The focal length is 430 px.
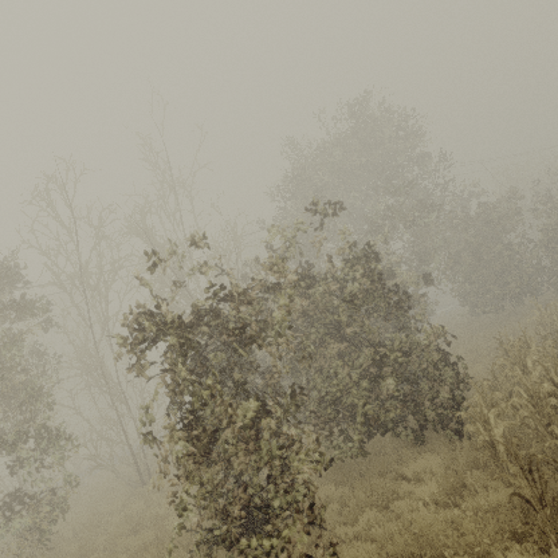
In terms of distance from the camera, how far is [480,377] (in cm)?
1386

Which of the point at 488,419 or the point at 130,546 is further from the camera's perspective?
the point at 130,546

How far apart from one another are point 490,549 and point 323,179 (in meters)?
18.1

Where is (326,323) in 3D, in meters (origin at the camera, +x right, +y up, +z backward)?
(1.11, -1.10, -10.99)

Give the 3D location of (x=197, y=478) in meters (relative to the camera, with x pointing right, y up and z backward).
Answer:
(-1.21, -2.86, -6.22)

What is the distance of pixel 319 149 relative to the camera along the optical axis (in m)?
24.4

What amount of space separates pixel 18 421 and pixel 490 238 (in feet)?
77.0

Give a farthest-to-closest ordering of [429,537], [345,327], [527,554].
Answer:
1. [345,327]
2. [429,537]
3. [527,554]

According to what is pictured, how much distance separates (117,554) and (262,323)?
307 inches

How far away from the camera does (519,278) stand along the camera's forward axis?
23.2 metres

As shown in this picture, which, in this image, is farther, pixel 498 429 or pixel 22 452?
pixel 22 452

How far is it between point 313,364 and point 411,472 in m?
3.20

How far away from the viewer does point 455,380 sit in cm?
1061

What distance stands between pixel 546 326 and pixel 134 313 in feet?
45.8

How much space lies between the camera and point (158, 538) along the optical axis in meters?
11.2

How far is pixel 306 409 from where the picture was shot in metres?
11.2

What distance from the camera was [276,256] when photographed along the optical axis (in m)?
7.30

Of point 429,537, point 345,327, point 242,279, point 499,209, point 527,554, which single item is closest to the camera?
point 527,554

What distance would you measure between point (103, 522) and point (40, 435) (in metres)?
4.95

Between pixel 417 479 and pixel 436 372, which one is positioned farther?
pixel 436 372

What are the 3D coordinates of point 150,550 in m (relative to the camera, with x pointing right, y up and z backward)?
(-2.85, -5.93, -9.38)

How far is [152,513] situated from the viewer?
13243mm

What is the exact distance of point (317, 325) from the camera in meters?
10.4
